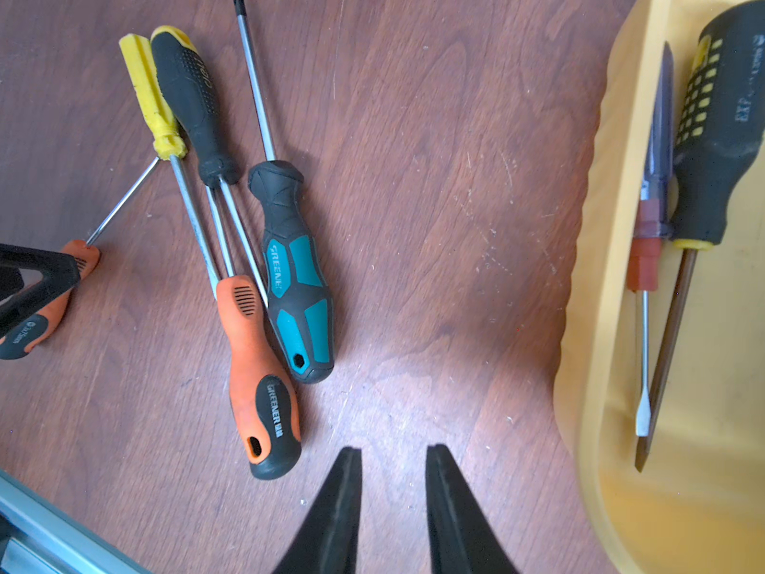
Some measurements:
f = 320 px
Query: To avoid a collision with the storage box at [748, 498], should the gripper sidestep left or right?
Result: left
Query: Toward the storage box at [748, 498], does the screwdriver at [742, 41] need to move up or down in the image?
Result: down
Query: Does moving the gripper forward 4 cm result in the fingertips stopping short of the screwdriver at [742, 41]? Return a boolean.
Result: true
